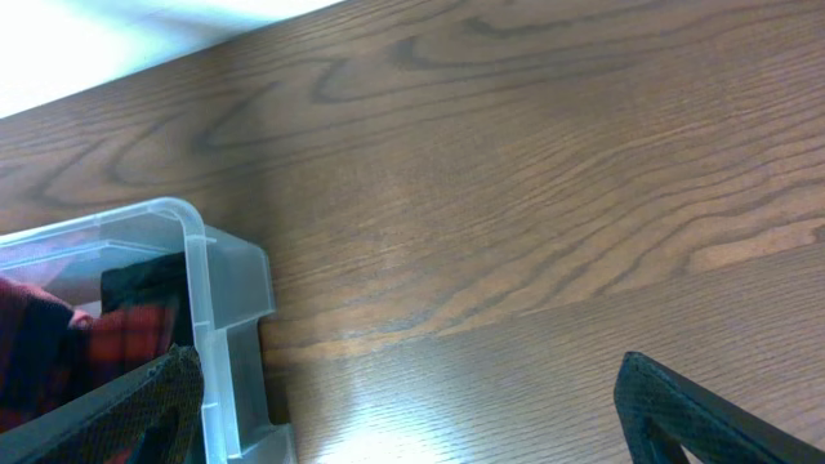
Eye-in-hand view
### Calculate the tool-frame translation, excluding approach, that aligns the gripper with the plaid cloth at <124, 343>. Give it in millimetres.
Go 224 mm left and 144 mm down.

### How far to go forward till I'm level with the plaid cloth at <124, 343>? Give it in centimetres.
Still 18.5 cm.

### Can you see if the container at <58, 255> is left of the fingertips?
Yes

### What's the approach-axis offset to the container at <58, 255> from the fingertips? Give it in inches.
The container at <58, 255> is 7.9 in ahead.

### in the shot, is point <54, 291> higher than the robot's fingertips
Yes.

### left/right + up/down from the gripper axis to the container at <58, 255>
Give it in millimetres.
You'd move 264 mm left and 75 mm down.

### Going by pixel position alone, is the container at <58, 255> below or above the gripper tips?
The container at <58, 255> appears above the gripper tips in the photo.

